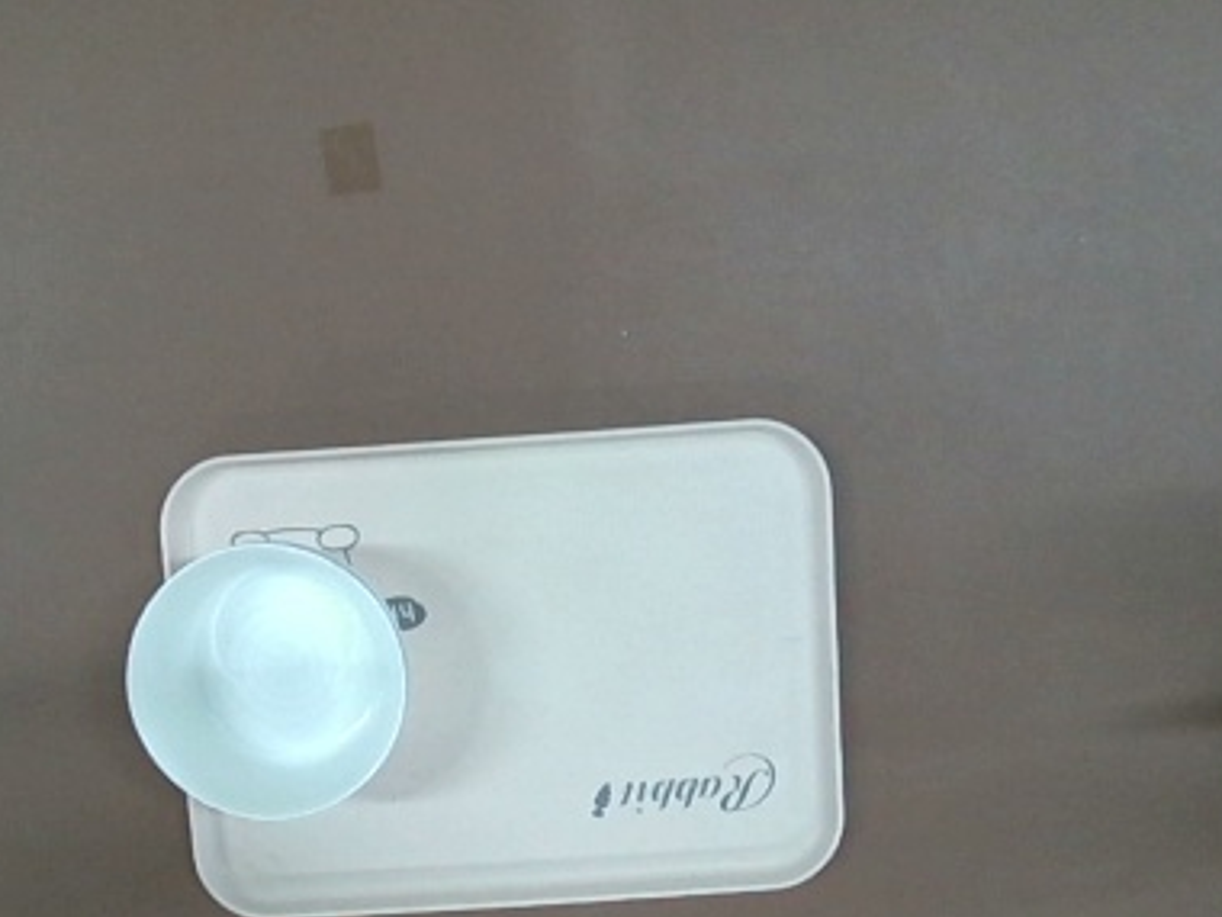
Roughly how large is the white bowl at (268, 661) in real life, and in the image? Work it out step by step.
Real size ≈ 11.8 cm
Edge pixels: (127, 682), (403, 682)
Size in the image = 403 - 127 = 276 px
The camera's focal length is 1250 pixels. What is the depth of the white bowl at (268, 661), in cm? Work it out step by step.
Distance from the camera = focal length * real size / size in the image = 1250 * 11.8 / 276 = 53.4 cm
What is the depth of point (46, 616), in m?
0.59
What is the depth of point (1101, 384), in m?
0.56
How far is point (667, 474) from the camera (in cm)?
57.1
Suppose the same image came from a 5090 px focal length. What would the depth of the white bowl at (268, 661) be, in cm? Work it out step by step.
Distance from the camera = focal length * real size / size in the image = 5090 * 11.8 / 276 = 217.6 cm
